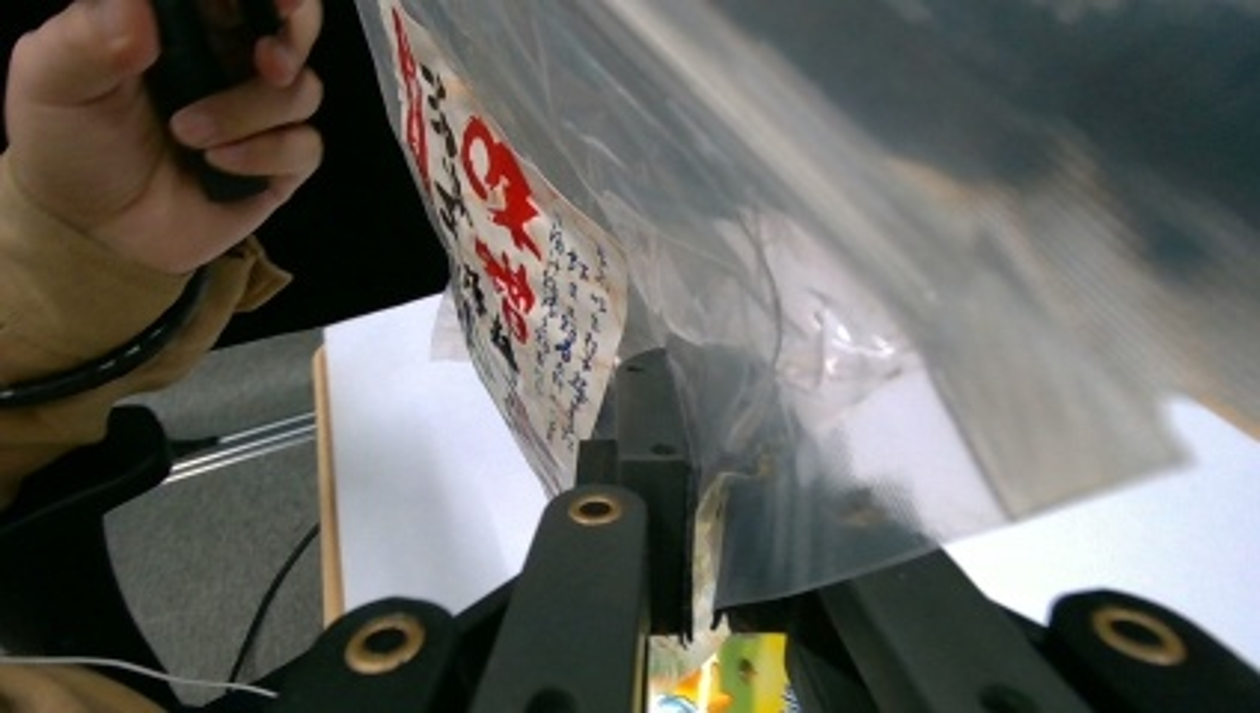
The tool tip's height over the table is 23.1 centimetres.
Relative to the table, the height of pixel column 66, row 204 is 20.9 centimetres.
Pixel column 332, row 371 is 0.0 centimetres above the table.
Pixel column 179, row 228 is 19.0 centimetres above the table.
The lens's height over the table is 31.3 centimetres.
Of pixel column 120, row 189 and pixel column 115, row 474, pixel column 115, row 474 is lower.
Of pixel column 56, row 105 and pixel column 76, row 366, pixel column 76, row 366 is lower.
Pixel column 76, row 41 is 26.3 centimetres above the table.
